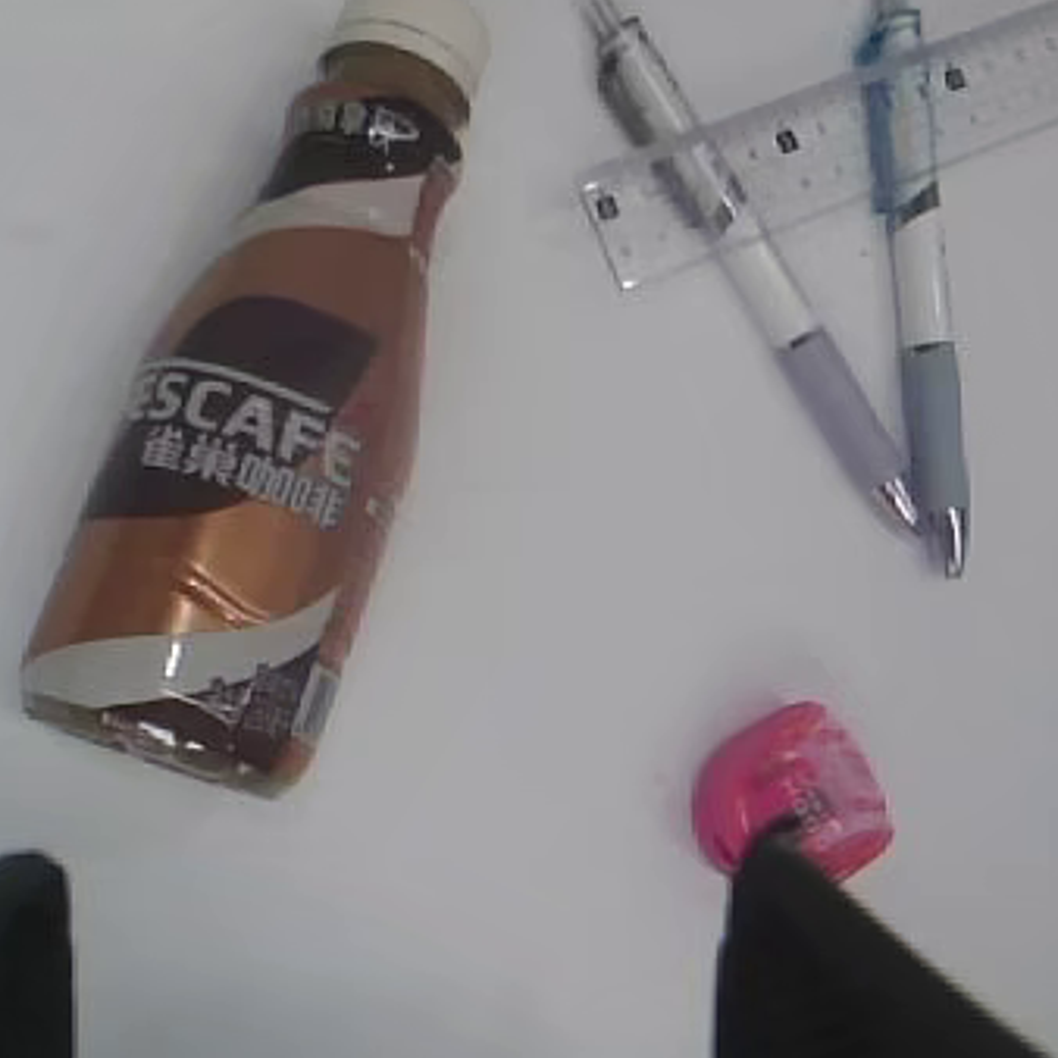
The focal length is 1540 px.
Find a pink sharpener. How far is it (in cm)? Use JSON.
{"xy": [796, 765], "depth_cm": 34.3}
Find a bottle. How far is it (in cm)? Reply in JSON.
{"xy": [192, 640], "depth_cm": 26.9}
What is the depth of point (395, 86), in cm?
30.5
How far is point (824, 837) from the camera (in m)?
0.341
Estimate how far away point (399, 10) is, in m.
0.311
